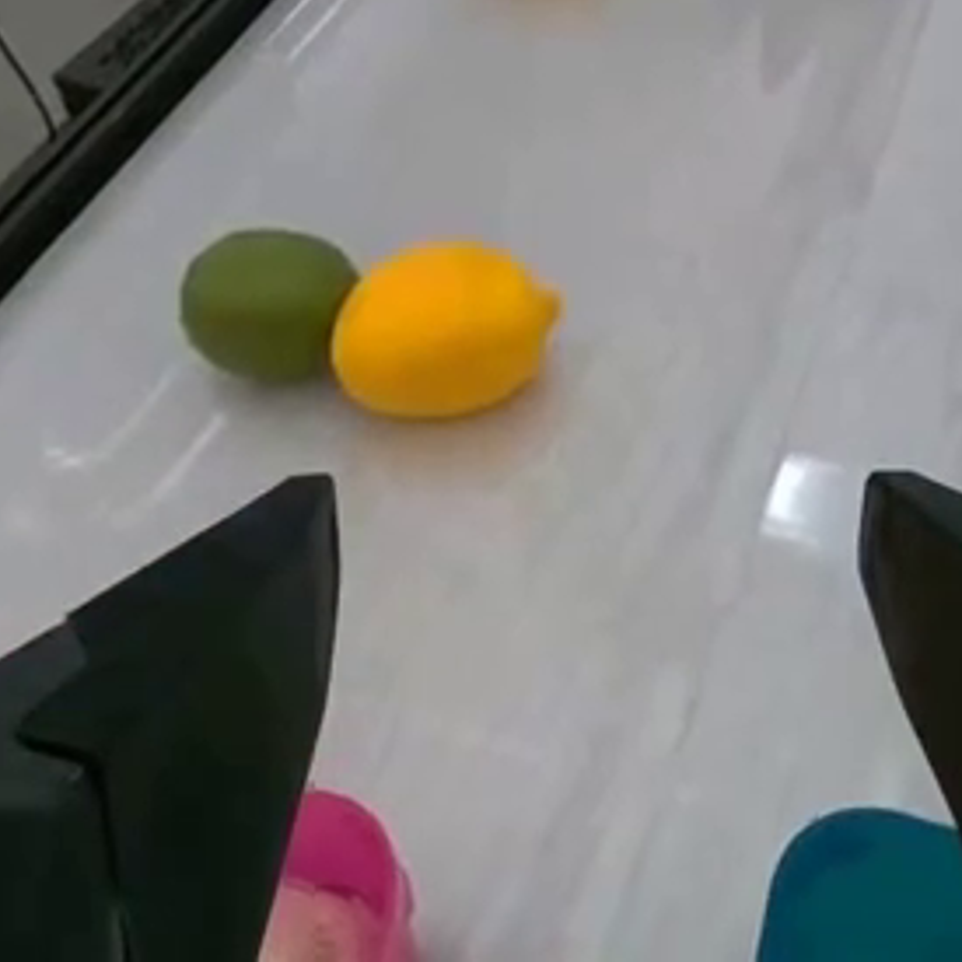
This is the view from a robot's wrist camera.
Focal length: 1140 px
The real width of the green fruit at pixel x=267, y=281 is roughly 4.9 cm.
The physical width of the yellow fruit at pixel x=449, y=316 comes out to 6.6 cm.
